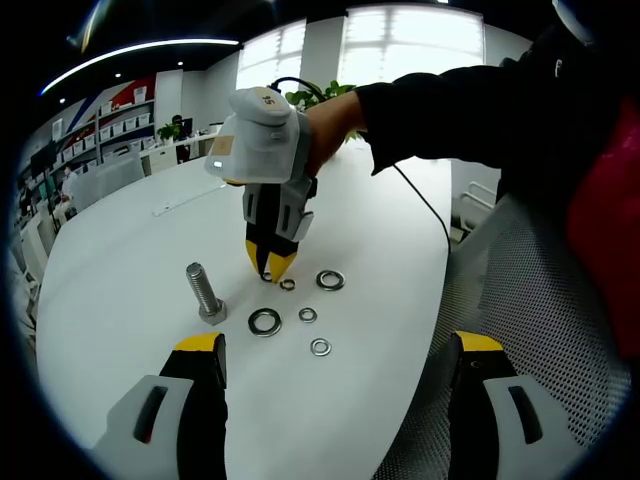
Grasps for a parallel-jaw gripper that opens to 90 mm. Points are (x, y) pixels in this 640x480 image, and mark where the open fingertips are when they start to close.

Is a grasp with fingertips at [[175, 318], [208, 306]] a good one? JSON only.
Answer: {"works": false, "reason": "slips"}

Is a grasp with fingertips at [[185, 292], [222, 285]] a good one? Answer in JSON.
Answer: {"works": true}

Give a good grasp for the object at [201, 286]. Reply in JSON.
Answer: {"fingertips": [[193, 311], [210, 274]]}

